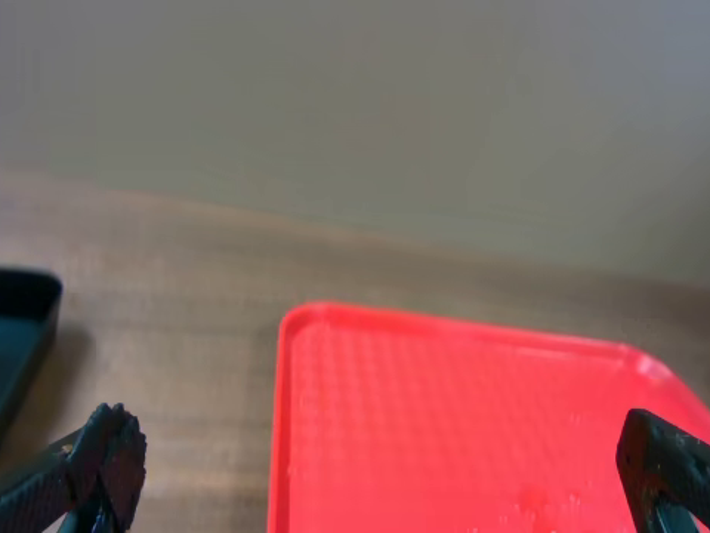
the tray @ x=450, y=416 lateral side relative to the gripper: Right
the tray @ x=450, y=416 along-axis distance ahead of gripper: 8 in
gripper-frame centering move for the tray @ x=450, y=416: 2 in right and 7 in down
